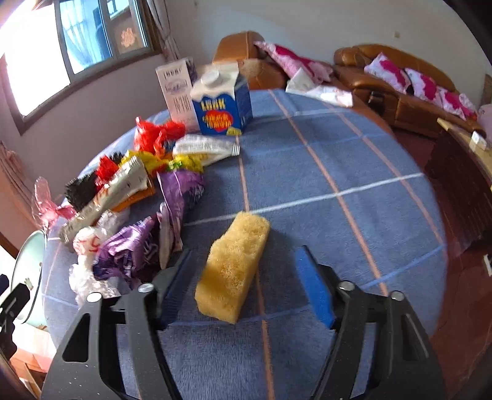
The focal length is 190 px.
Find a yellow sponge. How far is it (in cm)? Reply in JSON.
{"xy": [226, 278], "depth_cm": 11.2}
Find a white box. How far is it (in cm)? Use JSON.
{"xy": [176, 77], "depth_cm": 23.7}
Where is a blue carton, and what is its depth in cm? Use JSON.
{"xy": [221, 99], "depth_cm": 24.5}
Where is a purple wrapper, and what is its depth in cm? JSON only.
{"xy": [181, 186], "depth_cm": 17.3}
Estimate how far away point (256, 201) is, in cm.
18.5
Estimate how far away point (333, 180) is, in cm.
18.5
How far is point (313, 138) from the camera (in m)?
0.24
